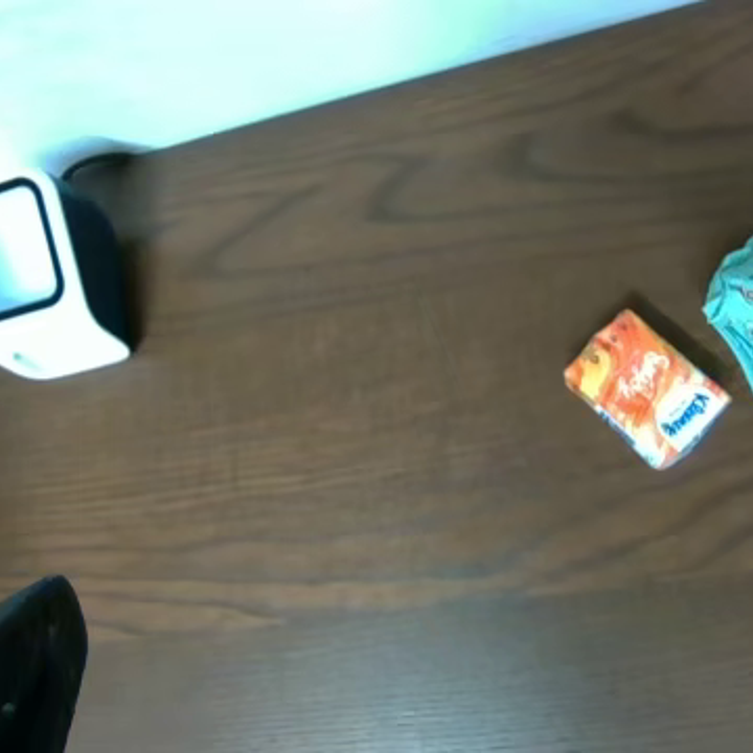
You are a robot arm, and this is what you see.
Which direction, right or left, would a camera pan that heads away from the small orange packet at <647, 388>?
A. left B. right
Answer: A.
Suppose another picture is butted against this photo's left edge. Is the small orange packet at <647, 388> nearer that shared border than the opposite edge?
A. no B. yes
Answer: A.
